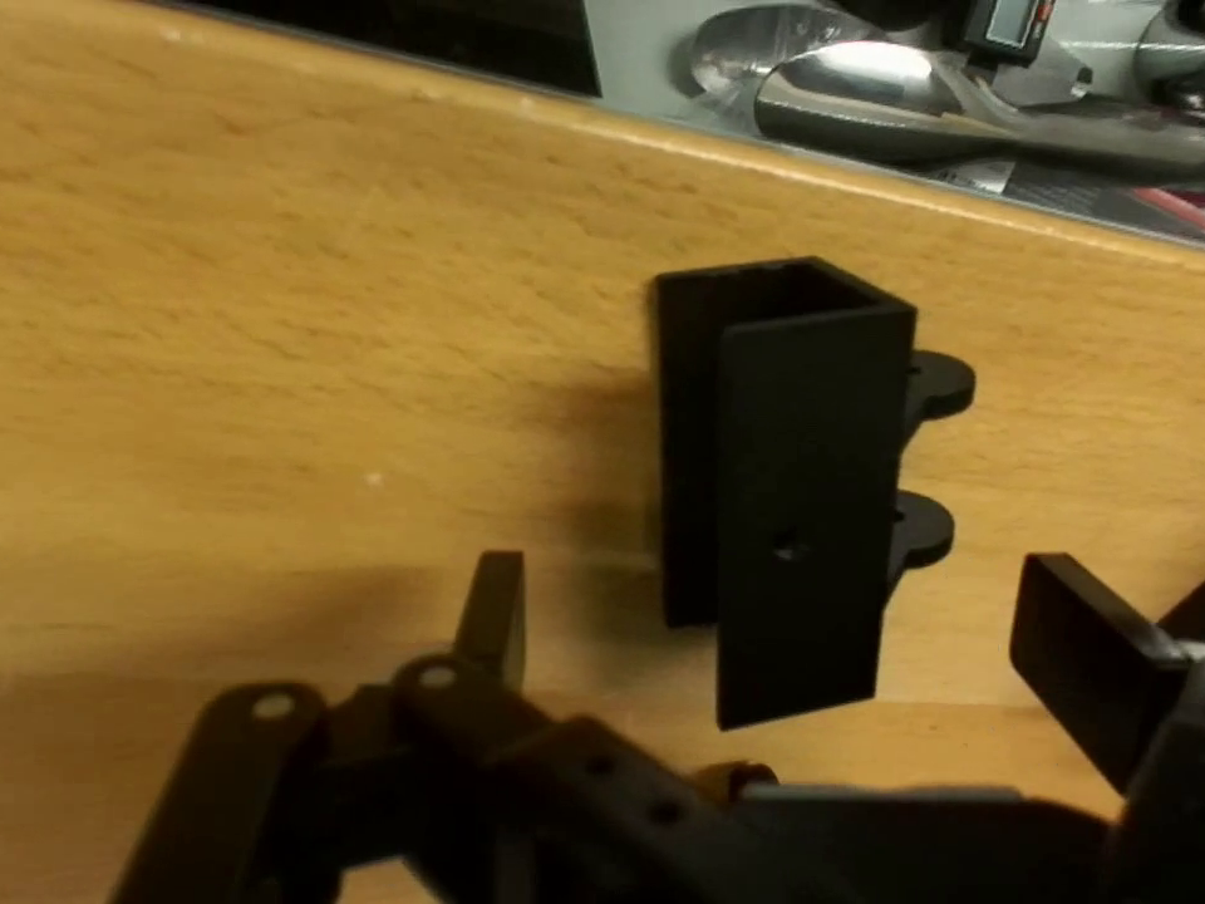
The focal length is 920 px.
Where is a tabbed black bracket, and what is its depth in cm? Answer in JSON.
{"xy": [800, 387], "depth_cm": 13.9}
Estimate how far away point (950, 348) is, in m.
0.184
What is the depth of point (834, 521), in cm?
15.1
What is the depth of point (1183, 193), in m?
0.330
